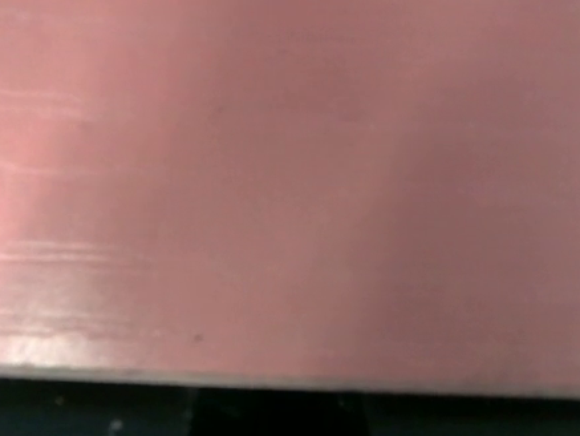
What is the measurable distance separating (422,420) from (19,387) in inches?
1.04

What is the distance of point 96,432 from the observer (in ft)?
0.107

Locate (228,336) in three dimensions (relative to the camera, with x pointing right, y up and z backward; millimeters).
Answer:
(-4, -8, -35)

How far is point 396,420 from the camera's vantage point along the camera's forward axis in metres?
0.033

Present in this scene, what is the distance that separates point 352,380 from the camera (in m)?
0.032

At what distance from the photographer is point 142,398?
0.112 feet

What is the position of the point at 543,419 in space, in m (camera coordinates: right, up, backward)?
(0.016, -0.013, -0.032)

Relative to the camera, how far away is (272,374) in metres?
0.033

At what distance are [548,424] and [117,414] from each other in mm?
28

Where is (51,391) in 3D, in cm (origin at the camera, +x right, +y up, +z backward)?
(-1.6, -1.1, -3.5)

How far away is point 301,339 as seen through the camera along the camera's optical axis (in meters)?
0.034

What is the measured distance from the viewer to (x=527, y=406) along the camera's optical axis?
0.033 meters

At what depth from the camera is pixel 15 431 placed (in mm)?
33

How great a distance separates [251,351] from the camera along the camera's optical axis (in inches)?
1.33
